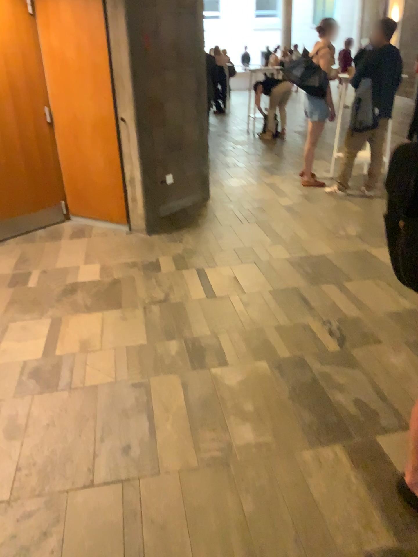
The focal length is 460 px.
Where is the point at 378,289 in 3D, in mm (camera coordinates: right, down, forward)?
(1168, 116, 3174)

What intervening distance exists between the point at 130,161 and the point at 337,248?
1.92 metres

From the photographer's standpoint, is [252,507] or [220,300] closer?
[252,507]

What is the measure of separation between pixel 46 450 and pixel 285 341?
136 cm

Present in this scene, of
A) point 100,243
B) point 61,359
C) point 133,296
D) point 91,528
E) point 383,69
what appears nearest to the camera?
point 91,528

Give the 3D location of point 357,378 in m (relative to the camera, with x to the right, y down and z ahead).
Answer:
(0.74, 0.53, 2.31)

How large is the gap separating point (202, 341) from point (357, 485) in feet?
3.81

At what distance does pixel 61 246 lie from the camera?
4.10 metres

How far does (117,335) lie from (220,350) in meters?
0.63

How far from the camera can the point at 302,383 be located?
7.51ft

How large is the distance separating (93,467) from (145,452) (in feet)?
0.69

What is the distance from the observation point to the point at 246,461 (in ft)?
6.08

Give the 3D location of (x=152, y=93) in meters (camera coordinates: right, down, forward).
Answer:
(-0.51, -1.63, 4.23)

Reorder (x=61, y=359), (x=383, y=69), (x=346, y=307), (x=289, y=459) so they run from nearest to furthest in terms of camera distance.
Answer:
(x=289, y=459) < (x=61, y=359) < (x=346, y=307) < (x=383, y=69)

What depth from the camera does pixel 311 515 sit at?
5.33 ft

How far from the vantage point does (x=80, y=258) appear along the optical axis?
3838 millimetres

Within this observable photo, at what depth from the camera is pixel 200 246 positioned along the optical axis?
4.05 meters

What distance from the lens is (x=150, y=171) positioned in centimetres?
428

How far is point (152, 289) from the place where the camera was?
3293 mm

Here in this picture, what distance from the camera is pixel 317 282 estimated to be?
3.31 metres

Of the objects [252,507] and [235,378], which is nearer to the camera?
[252,507]

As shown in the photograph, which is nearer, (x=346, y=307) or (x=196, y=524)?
(x=196, y=524)

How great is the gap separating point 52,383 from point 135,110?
2.48 meters
